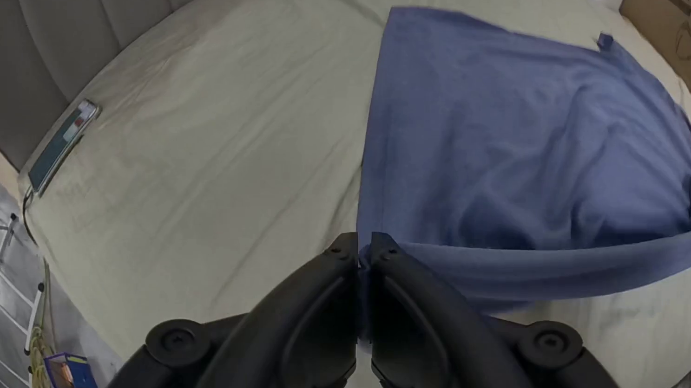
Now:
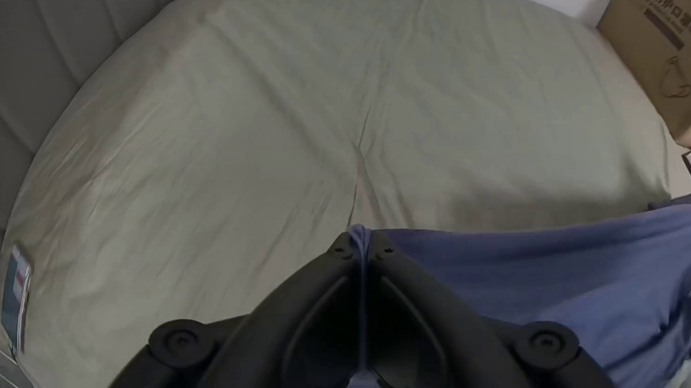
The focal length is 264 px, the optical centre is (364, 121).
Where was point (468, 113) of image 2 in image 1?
[496, 24]
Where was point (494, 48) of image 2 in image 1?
[518, 0]
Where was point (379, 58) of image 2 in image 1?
out of view
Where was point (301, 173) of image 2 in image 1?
[376, 34]
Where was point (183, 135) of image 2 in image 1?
[282, 20]
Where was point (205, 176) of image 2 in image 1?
[302, 35]
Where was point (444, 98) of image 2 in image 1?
[477, 15]
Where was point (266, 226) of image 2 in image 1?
[350, 56]
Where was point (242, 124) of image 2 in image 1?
[330, 14]
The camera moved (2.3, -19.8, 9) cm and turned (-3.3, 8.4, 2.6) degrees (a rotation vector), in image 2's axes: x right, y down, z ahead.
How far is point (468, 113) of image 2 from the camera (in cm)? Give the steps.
Same point in image 1: (496, 24)
Lens distortion: too large to triangulate
Estimated depth ≈ 34.7 cm
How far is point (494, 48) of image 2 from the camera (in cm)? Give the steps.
Same point in image 1: (518, 0)
Lens distortion: too large to triangulate
Estimated depth ≈ 47.1 cm
